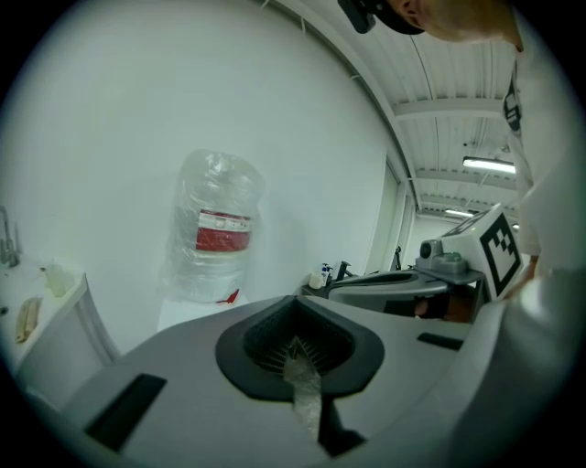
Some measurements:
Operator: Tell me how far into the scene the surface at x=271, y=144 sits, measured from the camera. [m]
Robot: 0.601 m.
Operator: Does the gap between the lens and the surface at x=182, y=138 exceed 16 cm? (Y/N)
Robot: Y.
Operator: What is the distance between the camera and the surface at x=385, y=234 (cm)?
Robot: 236.6 cm.
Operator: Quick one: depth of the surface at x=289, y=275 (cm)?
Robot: 82.0 cm.
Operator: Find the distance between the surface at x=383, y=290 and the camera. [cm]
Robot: 9.1 cm.
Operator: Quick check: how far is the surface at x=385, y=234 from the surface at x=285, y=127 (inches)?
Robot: 101.1 in.
